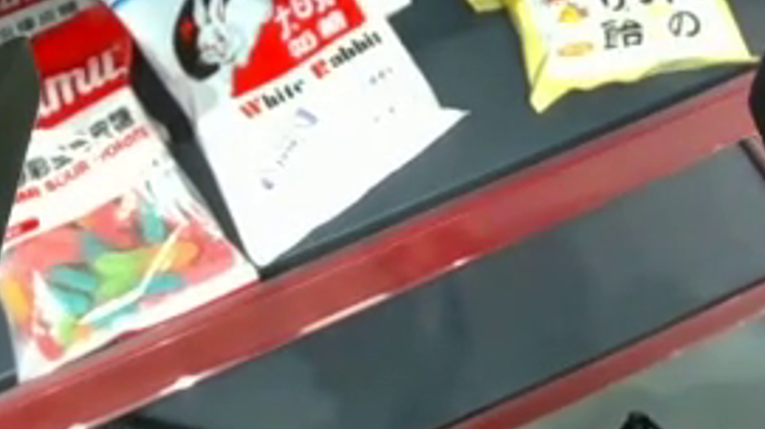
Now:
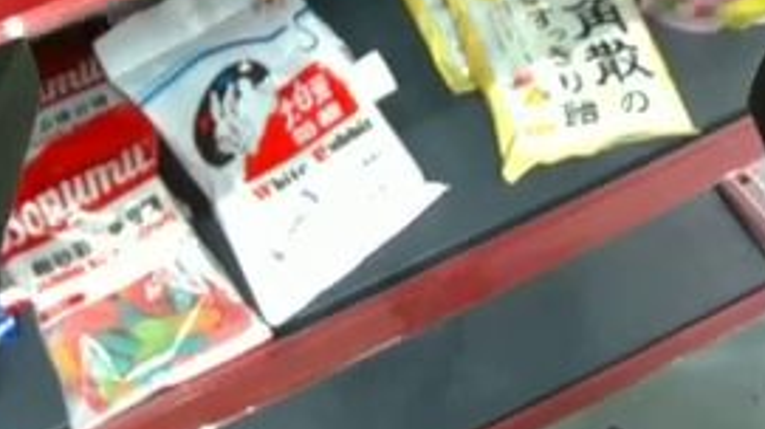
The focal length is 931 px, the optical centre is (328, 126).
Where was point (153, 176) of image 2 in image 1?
[124, 87]
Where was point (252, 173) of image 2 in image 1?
[240, 87]
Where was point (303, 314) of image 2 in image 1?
[296, 252]
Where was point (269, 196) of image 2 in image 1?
[259, 114]
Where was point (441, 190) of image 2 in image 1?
[458, 116]
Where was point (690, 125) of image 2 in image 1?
[747, 53]
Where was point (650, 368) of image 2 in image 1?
[675, 347]
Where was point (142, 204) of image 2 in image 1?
[110, 118]
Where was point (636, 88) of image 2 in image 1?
[686, 9]
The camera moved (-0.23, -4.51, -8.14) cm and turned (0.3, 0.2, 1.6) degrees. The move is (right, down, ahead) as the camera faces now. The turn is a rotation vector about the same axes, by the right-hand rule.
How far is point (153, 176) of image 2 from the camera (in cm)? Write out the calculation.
In image 1: (124, 87)
Lens distortion: small
Without the rotation = (124, 87) rotated by (-0.3, -0.2, -1.6) degrees = (120, 98)
Shift in y = 98 - 176 = -78 px
Pixels from centre = 98 - 126 = -28 px
Depth = (focal length × move down - pixels from centre × move ahead) / shift = (931 × (-4.51) - (-28) × (-8.14)) / (-78) = (-4198.81 - 227.92) / (-78) = -4426.73 / (-78) = 56.8 cm
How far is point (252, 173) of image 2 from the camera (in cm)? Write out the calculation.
In image 1: (240, 87)
Lens distortion: small
Without the rotation = (240, 87) rotated by (-0.3, -0.2, -1.6) degrees = (236, 94)
Shift in y = 94 - 173 = -79 px
Pixels from centre = 94 - 126 = -32 px
Depth = (focal length × move down - pixels from centre × move ahead) / shift = (931 × (-4.51) - (-32) × (-8.14)) / (-79) = (-4198.81 - 260.48) / (-79) = -4459.29 / (-79) = 56.4 cm
